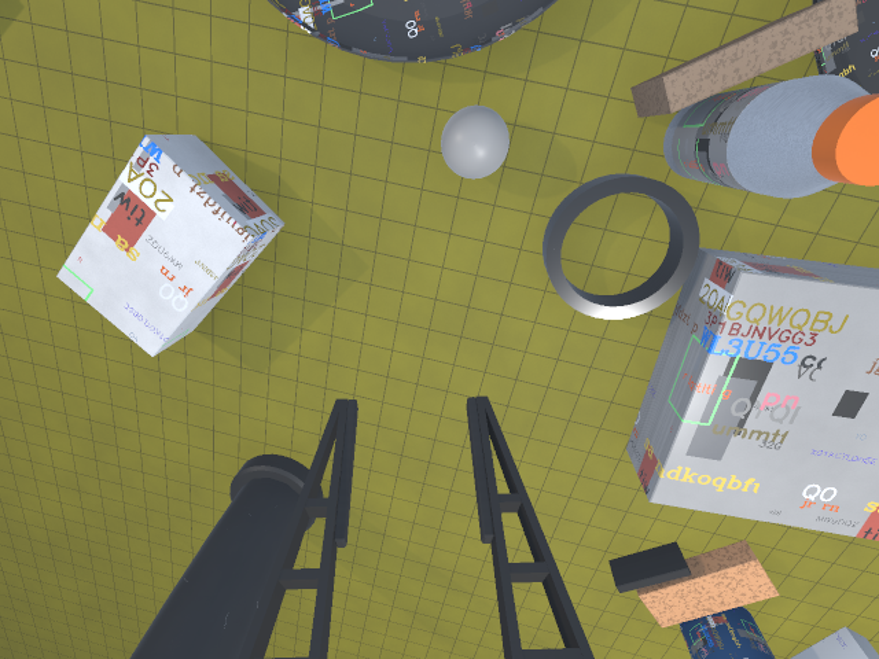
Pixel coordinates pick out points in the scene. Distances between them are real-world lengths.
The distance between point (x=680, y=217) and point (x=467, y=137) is 6 inches.
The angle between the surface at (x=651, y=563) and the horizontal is 90 degrees.
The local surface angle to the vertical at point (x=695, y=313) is 0 degrees.
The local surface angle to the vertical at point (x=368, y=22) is 67 degrees.
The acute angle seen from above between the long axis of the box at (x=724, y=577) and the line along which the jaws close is 36 degrees.
